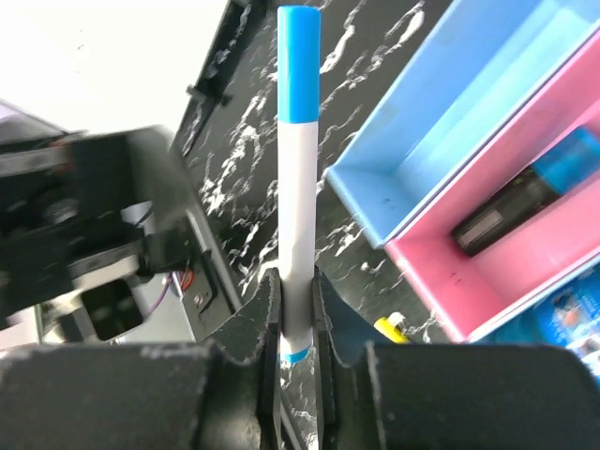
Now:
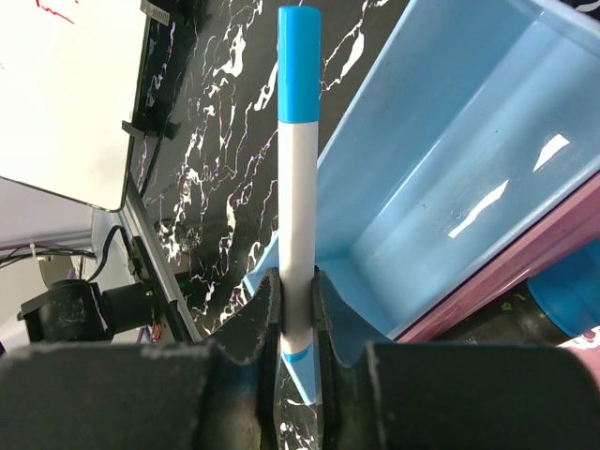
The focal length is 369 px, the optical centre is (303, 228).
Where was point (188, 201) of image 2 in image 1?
[241, 154]
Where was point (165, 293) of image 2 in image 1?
[199, 244]
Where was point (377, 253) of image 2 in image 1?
[418, 169]
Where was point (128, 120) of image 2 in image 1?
[194, 84]
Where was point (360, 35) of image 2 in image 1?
[420, 12]
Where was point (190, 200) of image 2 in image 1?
[243, 153]
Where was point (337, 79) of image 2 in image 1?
[398, 43]
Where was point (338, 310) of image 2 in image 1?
on the gripper
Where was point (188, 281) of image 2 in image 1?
[229, 228]
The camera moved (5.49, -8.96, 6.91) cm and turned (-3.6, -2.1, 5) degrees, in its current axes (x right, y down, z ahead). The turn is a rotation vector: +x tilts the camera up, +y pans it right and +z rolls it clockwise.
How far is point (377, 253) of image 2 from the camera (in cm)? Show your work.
In image 1: (418, 169)
Lens distortion: small
Corrected for the turn = (418, 169) rotated by (3.6, 2.1, -5) degrees = (428, 133)
Disparity in y = 133 - 253 = -120 px
Pixels from centre = 133 - 228 = -95 px
Depth = (focal length * move down - pixels from centre * move ahead) / disparity = (369 * (-8.96) - (-95) * 6.91) / (-120) = (-3306.24 - (-656.45)) / (-120) = -2649.79 / (-120) = 22.1 cm
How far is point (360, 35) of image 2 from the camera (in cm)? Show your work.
In image 1: (420, 12)
Lens distortion: small
Corrected for the turn = (420, 12) rotated by (3.6, 2.1, -5) degrees = (419, -34)
Disparity in y = -34 - 35 = -69 px
Pixels from centre = -34 - 228 = -262 px
Depth = (focal length * move down - pixels from centre * move ahead) / disparity = (369 * (-8.96) - (-262) * 6.91) / (-69) = (-3306.24 - (-1810.42)) / (-69) = -1495.82 / (-69) = 21.7 cm
